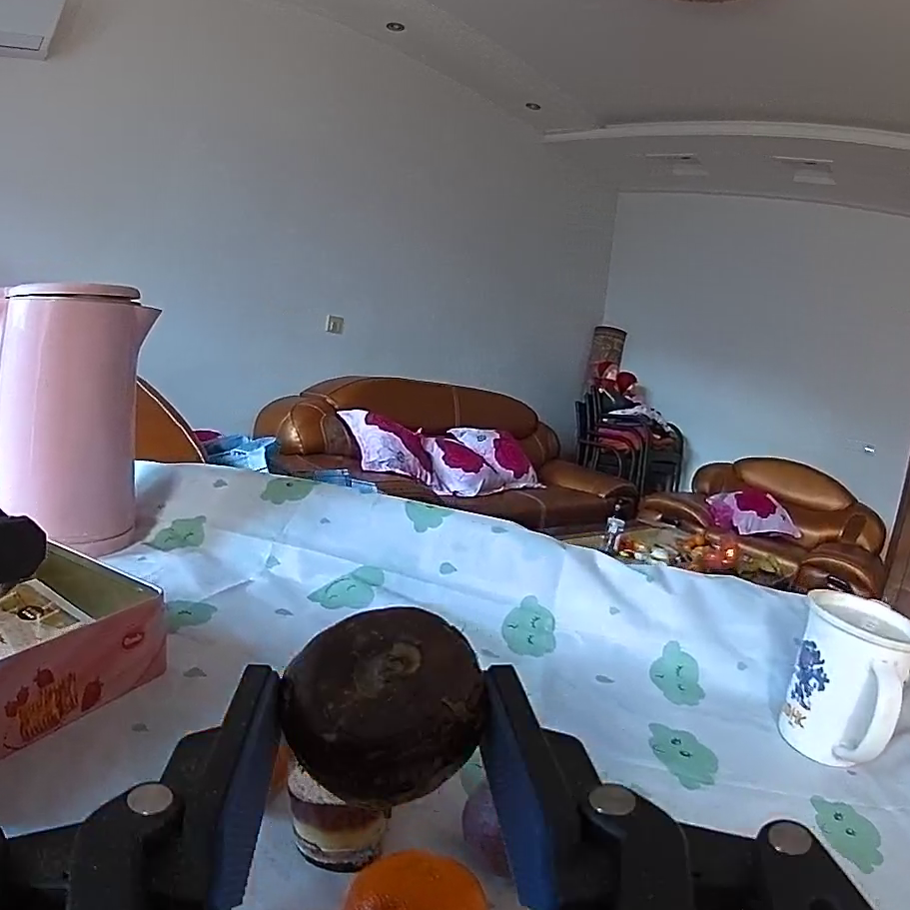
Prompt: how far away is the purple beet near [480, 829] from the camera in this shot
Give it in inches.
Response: 8.2in

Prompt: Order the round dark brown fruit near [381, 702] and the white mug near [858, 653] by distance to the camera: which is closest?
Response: the round dark brown fruit

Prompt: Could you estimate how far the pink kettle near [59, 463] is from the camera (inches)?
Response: 17.7in

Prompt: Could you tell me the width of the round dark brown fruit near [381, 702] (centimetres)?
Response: 3.7cm

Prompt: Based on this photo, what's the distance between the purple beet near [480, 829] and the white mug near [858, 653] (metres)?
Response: 0.262m

